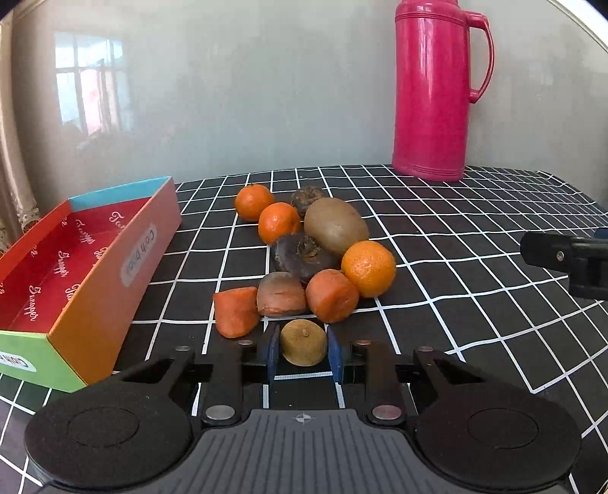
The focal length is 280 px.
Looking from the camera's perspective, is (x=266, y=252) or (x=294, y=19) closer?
(x=266, y=252)

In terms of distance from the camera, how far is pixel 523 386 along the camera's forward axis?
0.410 ft

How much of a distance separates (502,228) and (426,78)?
0.838ft

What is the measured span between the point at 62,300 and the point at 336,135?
48.3 cm

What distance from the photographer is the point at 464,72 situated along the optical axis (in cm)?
32.2

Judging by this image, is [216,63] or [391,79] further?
[391,79]

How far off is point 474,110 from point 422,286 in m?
0.500

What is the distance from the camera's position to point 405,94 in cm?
38.1

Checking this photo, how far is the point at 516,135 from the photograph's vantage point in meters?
0.488

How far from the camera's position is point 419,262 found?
23.5cm

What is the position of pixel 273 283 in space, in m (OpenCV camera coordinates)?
(-0.019, 0.013, 0.173)

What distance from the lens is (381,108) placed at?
455 mm

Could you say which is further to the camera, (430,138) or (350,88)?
(350,88)

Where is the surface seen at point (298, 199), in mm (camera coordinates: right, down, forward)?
(-7, -67, 299)

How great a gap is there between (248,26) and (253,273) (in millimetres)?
429

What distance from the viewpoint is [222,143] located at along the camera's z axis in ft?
1.518

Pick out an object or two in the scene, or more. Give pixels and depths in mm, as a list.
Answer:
- small round tan fruit (303, 342): 146 mm
- brown kiwi (335, 225): 217 mm
- open red-lined cardboard box (82, 266): 242 mm

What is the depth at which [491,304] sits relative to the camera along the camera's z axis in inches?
7.33
